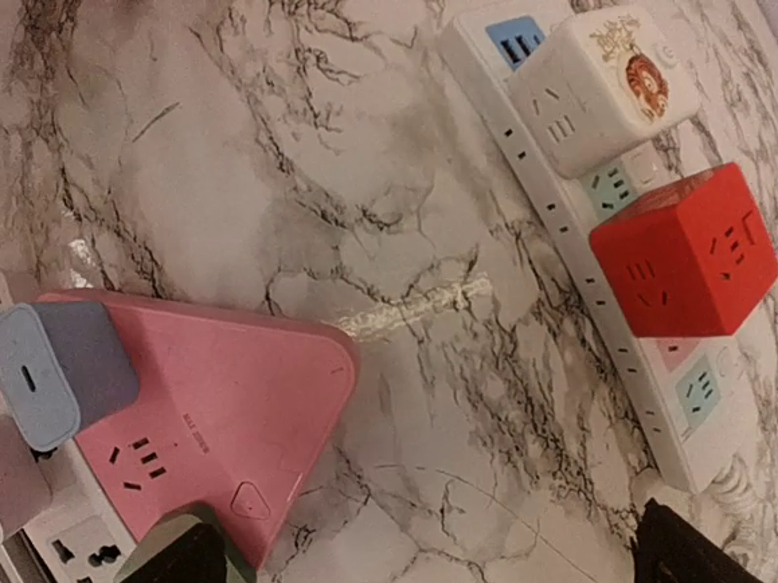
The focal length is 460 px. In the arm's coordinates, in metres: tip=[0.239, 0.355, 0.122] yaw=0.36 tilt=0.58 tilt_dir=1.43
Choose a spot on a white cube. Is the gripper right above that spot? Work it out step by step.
White cube: pixel (605, 87)
Where the gripper would land: (347, 446)
Error right in the image ≈ 0.080 m
Error up in the image ≈ 0.138 m
Image right, in the arm's axes = (cos(yaw), sin(yaw)) = (cos(0.36), sin(0.36)) = (0.936, 0.352)
Image up, in the arm's axes = (-sin(yaw), cos(yaw)) = (-0.352, 0.936)
Move = error right * image right + error up * image up = 0.080 * (0.936, 0.352) + 0.138 * (-0.352, 0.936) = (0.026, 0.157) m
New position = tip + move = (0.239, 0.355) + (0.026, 0.157) = (0.265, 0.512) m
Length of the move = sqrt(0.026^2 + 0.157^2) = 0.159 m
Lined up (within 0.02 m)? 0.159 >= 0.02, so no
